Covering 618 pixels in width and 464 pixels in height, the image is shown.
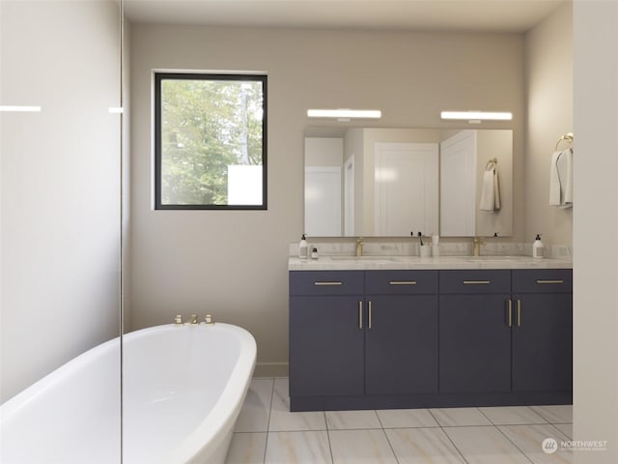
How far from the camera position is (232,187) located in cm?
286

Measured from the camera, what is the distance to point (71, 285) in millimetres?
372

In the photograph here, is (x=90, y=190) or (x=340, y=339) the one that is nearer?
(x=90, y=190)

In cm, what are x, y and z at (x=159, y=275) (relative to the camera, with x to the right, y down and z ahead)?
(-114, 33, 274)

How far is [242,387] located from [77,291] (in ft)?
4.14

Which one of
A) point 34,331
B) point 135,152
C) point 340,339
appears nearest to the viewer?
point 34,331

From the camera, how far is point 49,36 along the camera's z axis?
326mm

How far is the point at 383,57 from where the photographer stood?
2789 millimetres

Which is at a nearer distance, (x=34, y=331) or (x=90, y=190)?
(x=34, y=331)

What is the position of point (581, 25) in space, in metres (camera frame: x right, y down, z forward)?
(0.51, -0.39, 0.68)

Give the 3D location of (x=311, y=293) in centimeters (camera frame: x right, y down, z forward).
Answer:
(2, 38, 224)

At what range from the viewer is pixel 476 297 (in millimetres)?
2287

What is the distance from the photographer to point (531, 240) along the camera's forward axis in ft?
9.34

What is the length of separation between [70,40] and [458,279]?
2320 mm

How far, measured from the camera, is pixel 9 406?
0.82 ft

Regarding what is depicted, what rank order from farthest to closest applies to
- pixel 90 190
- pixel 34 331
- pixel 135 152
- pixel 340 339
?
pixel 135 152, pixel 340 339, pixel 90 190, pixel 34 331

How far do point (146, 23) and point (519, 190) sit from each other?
10.4 ft

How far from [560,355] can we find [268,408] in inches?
74.2

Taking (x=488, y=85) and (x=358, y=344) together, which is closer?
(x=358, y=344)

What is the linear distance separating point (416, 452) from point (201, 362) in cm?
132

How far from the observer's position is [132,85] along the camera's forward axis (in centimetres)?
264

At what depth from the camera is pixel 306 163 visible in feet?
9.11

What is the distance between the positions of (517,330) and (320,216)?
153 centimetres
